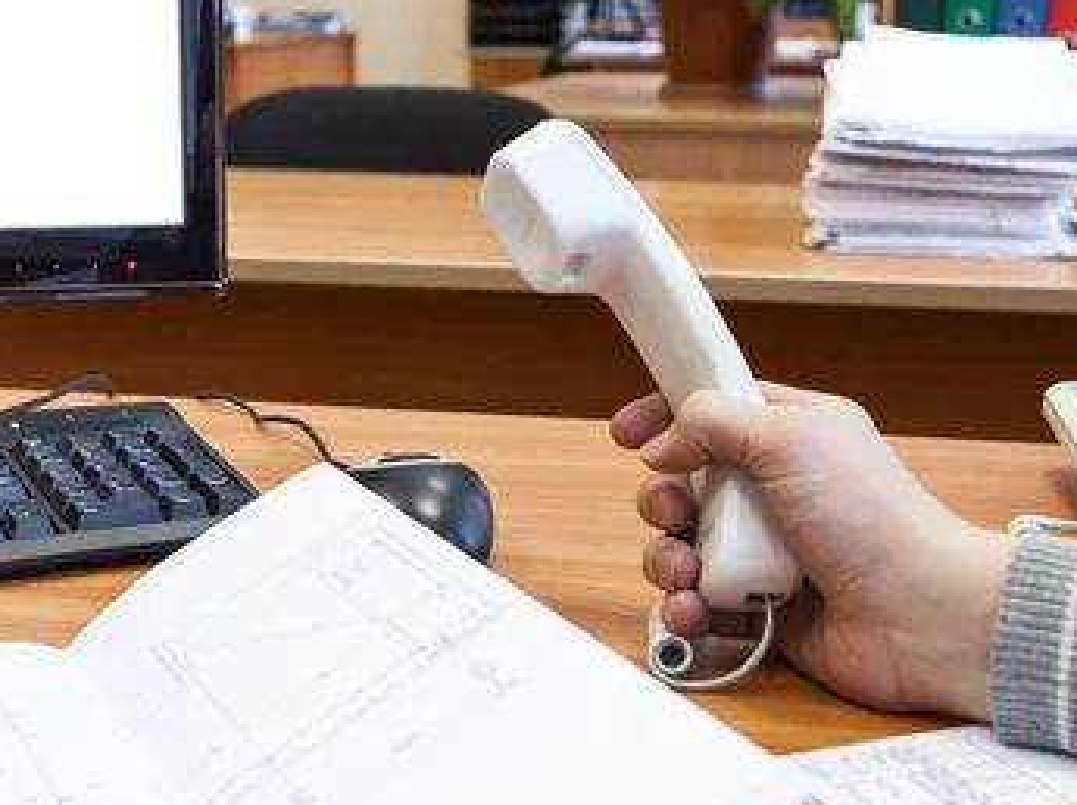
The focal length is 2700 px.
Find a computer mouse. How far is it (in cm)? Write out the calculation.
Pixel: (435, 497)
Endpoints: (351, 466), (494, 531)
Size in pixels = √((494 − 351)² + (531 − 466)²) = 157 px
Physical size ≈ 8.7 cm
Depth = focal length × physical size / size in pixels = 2700 × 8.7 / 157 = 149.6 cm
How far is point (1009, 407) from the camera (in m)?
2.482
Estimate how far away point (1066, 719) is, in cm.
128.6
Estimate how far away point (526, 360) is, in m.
2.614
